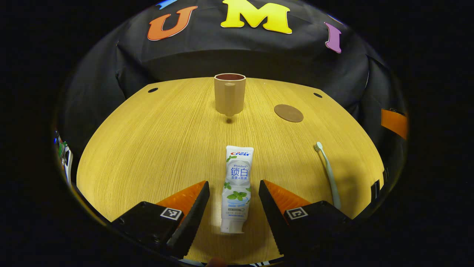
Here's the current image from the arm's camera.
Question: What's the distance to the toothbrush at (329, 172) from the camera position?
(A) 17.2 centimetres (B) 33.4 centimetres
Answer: A

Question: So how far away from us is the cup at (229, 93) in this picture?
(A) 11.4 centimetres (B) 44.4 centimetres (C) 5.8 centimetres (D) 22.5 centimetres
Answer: D

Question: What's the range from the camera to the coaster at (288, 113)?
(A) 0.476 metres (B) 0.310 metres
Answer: B

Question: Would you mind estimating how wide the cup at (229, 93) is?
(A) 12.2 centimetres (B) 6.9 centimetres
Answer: B

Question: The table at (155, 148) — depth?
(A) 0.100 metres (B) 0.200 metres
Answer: B

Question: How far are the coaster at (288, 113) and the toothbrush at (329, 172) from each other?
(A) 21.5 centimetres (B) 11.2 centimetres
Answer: A

